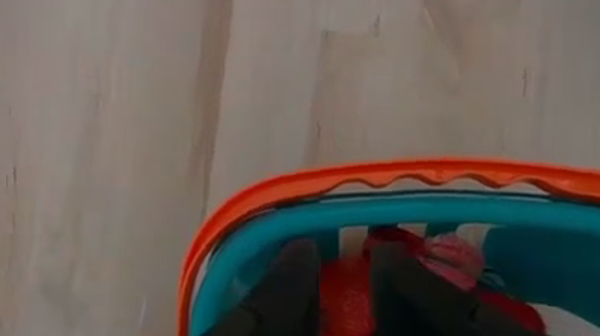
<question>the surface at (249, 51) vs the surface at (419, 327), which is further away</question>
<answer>surface at (249, 51)</answer>
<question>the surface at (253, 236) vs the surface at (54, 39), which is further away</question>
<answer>surface at (54, 39)</answer>
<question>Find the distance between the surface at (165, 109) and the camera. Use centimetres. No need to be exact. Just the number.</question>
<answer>25</answer>
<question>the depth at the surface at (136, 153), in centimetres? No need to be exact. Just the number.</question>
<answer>25</answer>
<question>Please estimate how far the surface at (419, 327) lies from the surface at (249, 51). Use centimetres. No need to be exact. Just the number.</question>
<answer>20</answer>
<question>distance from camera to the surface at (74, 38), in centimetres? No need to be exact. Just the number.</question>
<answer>26</answer>
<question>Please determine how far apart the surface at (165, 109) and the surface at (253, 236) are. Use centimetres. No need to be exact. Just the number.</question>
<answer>12</answer>
